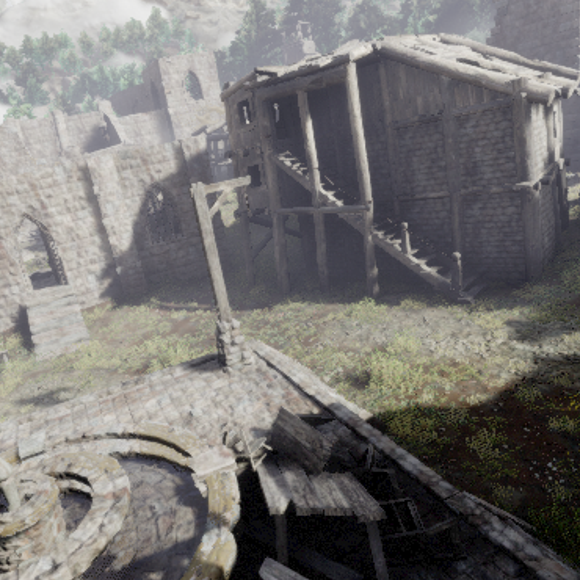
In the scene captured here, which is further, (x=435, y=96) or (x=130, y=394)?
(x=435, y=96)

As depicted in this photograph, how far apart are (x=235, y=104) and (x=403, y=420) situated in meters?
16.5

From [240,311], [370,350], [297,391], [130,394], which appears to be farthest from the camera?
[240,311]

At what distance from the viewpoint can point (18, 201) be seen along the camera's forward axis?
2350cm

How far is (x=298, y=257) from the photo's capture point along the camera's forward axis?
93.5 feet

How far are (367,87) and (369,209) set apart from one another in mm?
5178

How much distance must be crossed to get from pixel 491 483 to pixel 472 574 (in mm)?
3782

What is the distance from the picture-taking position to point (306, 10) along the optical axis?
74.8 metres

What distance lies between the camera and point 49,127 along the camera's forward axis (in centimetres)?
4884

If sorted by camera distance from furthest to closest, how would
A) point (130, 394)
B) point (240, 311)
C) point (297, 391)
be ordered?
1. point (240, 311)
2. point (130, 394)
3. point (297, 391)

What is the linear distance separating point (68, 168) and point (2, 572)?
21.9m

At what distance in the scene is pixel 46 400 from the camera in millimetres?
16460

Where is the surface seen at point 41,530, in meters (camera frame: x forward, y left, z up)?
(6.50, 3.44, -3.32)

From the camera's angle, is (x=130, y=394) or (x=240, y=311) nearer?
(x=130, y=394)

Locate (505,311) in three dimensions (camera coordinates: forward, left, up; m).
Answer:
(17.74, -7.12, -0.74)

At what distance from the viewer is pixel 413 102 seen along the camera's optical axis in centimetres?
2014

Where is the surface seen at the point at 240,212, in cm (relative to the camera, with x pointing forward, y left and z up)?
(2449, 253, 377)

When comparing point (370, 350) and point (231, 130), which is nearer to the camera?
point (370, 350)

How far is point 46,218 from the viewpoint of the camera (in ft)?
79.5

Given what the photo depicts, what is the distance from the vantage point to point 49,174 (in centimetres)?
2392

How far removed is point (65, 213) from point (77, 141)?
30.0 m

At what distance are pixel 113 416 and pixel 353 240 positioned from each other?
49.0 ft

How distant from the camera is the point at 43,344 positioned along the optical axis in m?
21.6
